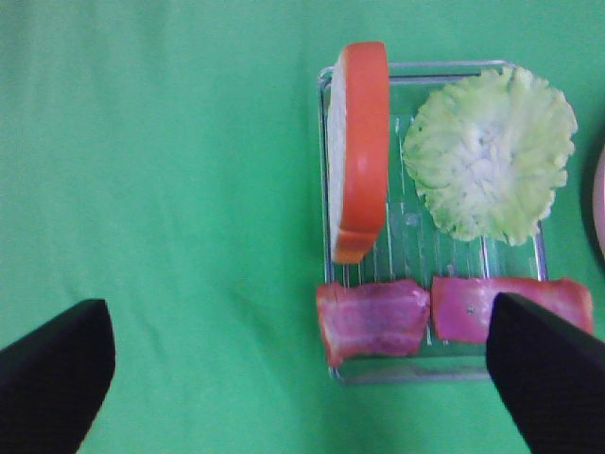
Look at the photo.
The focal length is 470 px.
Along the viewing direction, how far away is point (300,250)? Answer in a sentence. I'd say 33.0 centimeters.
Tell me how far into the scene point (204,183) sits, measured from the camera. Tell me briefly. Close to 33.7 centimeters.
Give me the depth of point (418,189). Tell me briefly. 33.8 centimeters from the camera.
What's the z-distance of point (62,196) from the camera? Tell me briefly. 33.2 centimeters, roughly.
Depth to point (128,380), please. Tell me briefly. 31.1 centimeters or so.
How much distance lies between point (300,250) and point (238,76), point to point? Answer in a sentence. My estimate is 14.0 centimeters.
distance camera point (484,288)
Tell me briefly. Depth: 32.2 centimeters.
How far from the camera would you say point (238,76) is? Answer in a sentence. Point (238,76) sits about 35.4 centimeters away.
